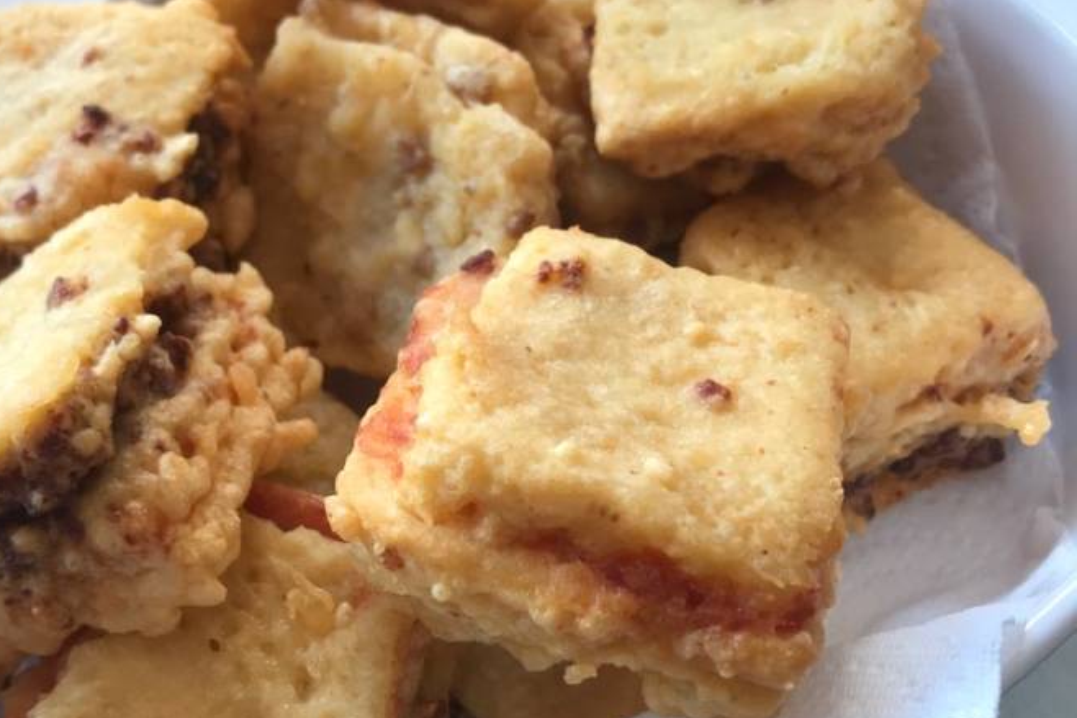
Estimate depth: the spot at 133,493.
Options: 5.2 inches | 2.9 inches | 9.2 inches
9.2 inches
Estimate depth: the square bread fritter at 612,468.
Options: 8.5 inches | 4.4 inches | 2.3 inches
8.5 inches
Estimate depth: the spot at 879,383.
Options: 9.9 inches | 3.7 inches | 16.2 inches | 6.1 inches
9.9 inches
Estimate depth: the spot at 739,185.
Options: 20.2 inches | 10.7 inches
10.7 inches
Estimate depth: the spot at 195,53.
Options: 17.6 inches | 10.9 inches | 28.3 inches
10.9 inches
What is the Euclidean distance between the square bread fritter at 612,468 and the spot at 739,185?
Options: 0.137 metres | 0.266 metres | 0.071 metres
0.071 metres
